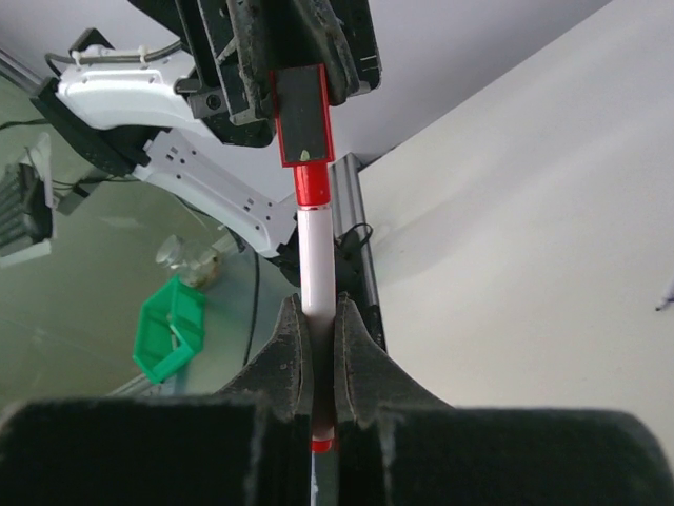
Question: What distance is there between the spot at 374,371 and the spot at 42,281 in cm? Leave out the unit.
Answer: 153.0

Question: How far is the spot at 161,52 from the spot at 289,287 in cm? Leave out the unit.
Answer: 48.5

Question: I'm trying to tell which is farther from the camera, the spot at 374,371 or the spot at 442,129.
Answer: spot at 442,129

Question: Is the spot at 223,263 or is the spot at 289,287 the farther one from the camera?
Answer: spot at 223,263

